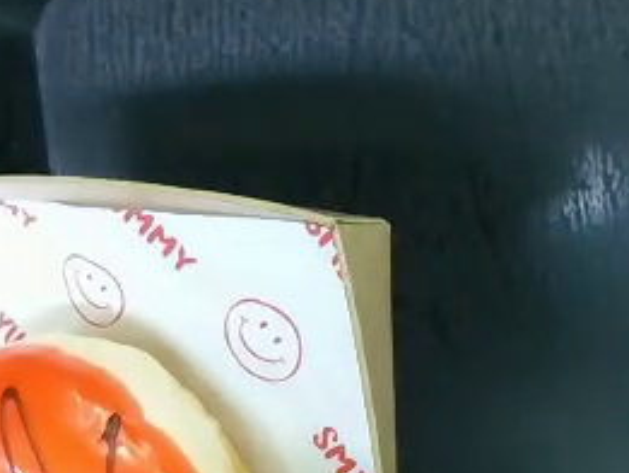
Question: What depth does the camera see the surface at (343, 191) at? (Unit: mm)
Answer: 260 millimeters

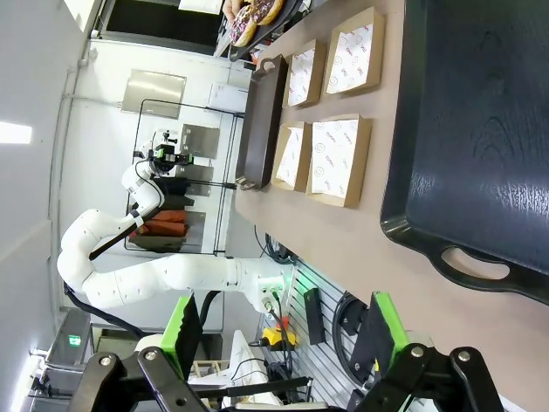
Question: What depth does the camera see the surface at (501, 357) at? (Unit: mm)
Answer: 227 millimeters

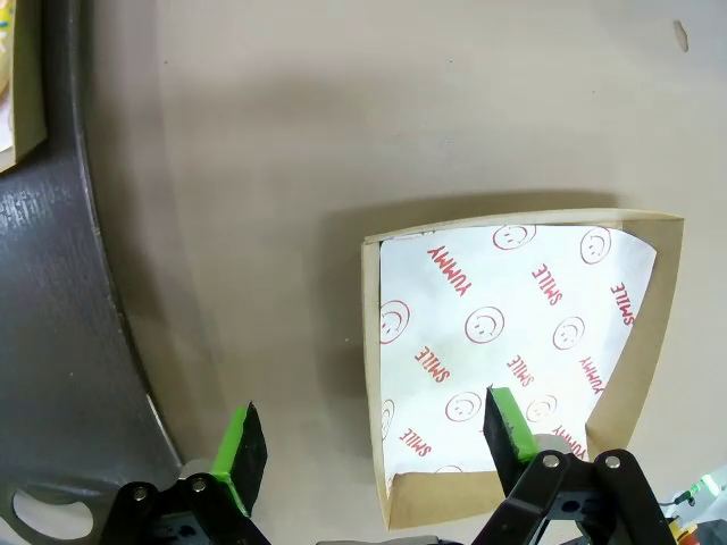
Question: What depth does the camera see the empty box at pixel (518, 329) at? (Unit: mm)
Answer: 174 millimeters

